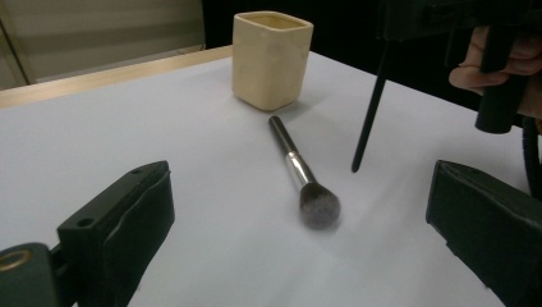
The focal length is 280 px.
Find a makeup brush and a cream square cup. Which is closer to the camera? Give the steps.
Makeup brush: pixel (318, 201), depth ≈ 22.7 cm
Cream square cup: pixel (271, 35), depth ≈ 31.2 cm
Depths: 22.7 < 31.2
Closer to the camera: makeup brush
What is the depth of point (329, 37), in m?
0.973
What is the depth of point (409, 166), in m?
0.322
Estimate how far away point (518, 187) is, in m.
0.318
